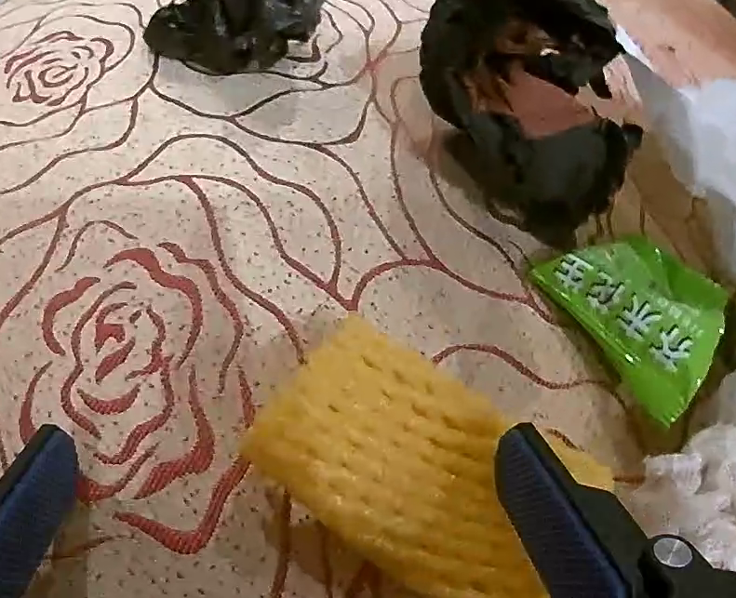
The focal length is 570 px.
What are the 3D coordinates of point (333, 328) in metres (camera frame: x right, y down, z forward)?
(-0.009, 0.008, 0.147)

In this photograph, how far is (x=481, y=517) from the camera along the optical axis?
0.11 metres

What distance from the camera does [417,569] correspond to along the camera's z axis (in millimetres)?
101

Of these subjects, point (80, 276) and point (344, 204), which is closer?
point (80, 276)

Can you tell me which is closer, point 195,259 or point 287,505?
point 287,505

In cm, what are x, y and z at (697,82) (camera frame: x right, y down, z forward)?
(22.4, -13.9, 31.9)

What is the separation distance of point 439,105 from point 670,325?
10.5 cm

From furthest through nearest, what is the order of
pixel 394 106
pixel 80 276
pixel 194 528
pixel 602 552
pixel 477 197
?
pixel 394 106 > pixel 477 197 > pixel 80 276 > pixel 194 528 > pixel 602 552

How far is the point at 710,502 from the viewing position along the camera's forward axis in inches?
4.27

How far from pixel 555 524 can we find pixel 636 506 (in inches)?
1.99

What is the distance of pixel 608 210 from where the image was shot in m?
0.20

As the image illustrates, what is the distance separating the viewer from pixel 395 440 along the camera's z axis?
113 mm

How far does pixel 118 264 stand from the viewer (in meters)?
0.14

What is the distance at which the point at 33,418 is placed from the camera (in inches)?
4.48

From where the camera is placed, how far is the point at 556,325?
0.534ft

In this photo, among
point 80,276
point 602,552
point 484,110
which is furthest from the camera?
point 484,110

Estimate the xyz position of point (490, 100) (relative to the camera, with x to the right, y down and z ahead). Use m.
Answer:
(0.037, -0.058, 0.161)

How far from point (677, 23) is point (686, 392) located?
416 millimetres

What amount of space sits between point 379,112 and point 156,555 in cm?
17.1

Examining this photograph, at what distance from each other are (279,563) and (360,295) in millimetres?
74

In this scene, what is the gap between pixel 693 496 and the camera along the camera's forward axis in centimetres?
11.1

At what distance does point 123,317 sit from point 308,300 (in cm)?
4.8

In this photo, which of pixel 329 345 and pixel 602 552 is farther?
pixel 329 345
